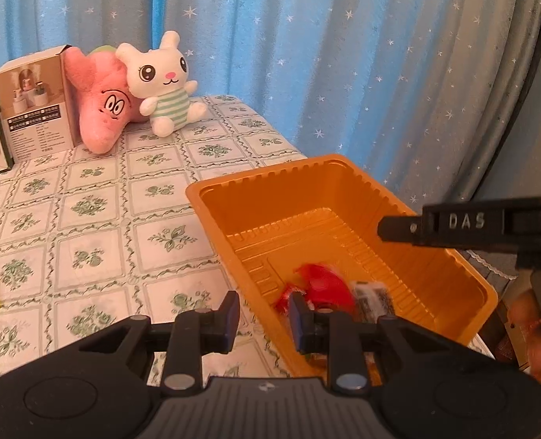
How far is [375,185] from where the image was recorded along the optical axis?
1.100ft

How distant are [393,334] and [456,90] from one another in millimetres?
1037

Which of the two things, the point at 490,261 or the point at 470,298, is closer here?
the point at 470,298

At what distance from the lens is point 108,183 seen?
1.216ft

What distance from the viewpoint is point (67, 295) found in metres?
0.238

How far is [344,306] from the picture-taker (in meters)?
0.243

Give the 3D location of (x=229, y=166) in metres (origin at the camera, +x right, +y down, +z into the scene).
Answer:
(-0.062, -0.081, 0.436)

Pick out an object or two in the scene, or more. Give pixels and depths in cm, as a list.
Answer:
- red-wrapped snack (325, 285): 25.2 cm
- white bunny toy (163, 84): 43.5 cm
- darker packet (372, 300): 25.9 cm
- orange tray (352, 198): 36.1 cm
- bench (89, 214): 32.2 cm

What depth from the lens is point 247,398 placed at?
0.054m

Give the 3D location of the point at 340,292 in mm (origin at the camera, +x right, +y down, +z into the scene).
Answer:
(61, 64, 248)

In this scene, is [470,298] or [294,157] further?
[294,157]

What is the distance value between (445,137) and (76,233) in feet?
3.572

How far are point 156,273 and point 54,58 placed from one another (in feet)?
1.309

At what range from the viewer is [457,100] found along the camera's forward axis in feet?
2.621

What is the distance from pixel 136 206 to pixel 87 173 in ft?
0.431

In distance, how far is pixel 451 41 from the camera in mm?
699

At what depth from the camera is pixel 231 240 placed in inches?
12.82

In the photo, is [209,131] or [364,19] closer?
[209,131]
